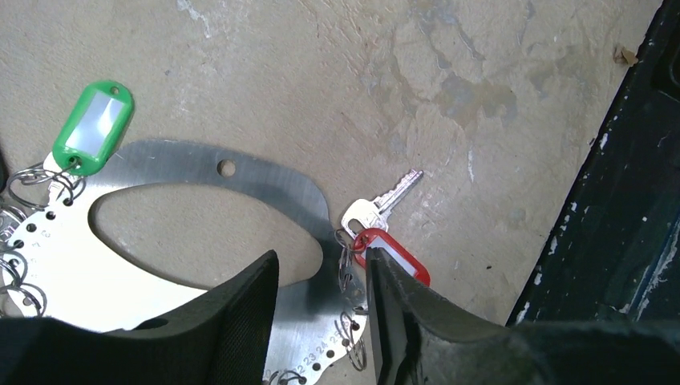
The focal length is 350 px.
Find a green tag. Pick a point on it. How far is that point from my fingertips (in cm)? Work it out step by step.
Where the fingertips would meet: at (326, 252), depth ≈ 14.8 cm
Green tag: at (92, 127), depth ≈ 16.5 cm
Ahead = object depth - fingertip depth = 16.5 - 14.8 = 1.7 cm
Right of the fingertips ≈ -11.5 cm
Down from the fingertips ≈ -5.7 cm
Total distance = √(ahead² + right² + down²) = √(1.7² + (-11.5)² + (-5.7)²) = 12.9 cm
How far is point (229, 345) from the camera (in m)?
0.078
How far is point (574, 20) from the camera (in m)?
0.201
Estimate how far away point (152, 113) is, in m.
0.172
